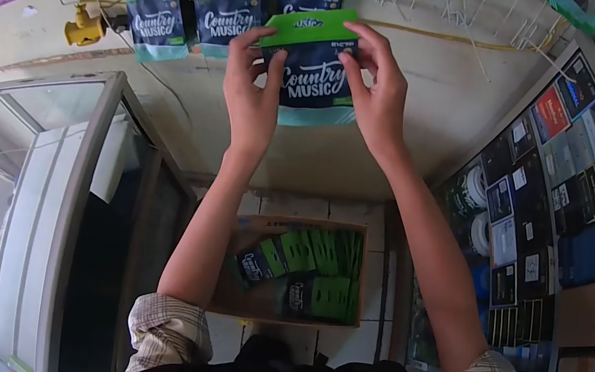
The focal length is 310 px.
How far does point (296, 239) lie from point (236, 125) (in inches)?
20.00

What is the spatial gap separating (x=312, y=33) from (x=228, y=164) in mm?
162

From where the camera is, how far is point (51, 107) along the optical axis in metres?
0.78

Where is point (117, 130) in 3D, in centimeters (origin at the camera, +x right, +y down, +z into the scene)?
(-41.6, -13.1, 63.4)

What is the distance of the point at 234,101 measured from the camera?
0.962 feet

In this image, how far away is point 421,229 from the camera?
31.8 centimetres

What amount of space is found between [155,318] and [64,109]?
2.838ft

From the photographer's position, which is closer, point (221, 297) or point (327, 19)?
point (327, 19)

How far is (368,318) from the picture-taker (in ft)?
4.07

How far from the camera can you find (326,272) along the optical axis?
73.5 cm

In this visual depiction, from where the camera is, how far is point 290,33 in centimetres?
28.5

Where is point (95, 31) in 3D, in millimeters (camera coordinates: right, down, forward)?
(-389, -308, 464)

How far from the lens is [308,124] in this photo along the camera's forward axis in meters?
0.39

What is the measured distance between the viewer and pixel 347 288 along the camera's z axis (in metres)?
0.69

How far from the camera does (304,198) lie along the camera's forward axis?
1397 mm

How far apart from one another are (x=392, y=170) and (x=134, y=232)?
0.63 metres

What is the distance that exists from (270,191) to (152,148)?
660 mm

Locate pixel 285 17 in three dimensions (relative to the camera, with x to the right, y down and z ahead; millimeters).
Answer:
(-9, -164, 274)

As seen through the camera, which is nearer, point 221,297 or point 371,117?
point 371,117

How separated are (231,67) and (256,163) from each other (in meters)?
0.10
